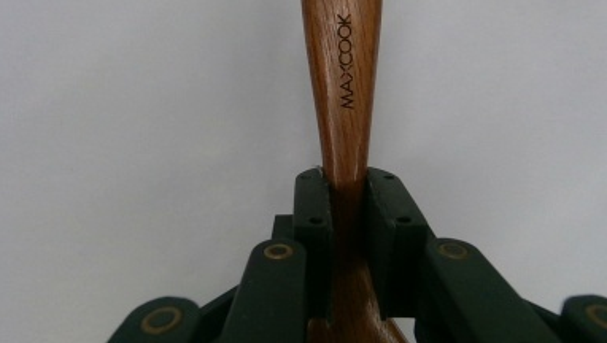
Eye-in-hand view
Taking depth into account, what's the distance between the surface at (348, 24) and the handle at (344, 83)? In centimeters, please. ~1.5 cm.
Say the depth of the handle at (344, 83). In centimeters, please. ~8.9 cm.
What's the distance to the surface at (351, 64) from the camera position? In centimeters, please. ~8.9 cm.
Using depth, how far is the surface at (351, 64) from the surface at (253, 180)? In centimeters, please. ~6.5 cm.
